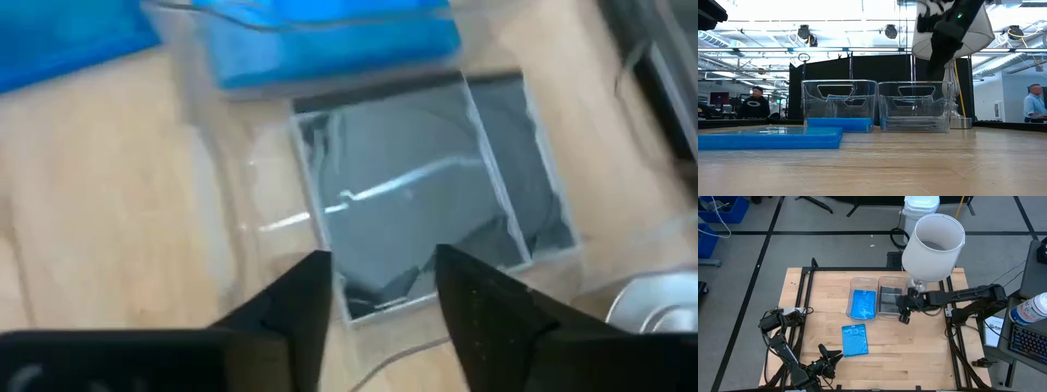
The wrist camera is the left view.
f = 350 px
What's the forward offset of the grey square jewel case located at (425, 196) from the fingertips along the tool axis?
0.15 m.

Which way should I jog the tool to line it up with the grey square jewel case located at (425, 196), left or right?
Right.

